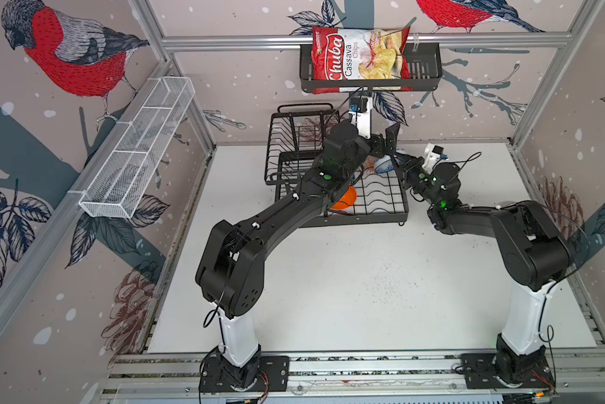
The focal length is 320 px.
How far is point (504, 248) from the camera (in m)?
0.562
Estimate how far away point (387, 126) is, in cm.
125.1
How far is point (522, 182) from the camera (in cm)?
113.6
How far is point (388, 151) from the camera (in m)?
0.758
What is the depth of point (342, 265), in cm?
92.3
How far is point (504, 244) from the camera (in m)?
0.558
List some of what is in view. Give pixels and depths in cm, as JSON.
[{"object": "red cassava chips bag", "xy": [338, 53], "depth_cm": 90.5}]
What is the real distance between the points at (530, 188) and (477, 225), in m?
0.629
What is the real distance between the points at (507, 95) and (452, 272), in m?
0.656
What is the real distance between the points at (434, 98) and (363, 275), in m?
0.669
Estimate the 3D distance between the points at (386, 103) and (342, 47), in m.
0.349
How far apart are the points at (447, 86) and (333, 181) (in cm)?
68.4
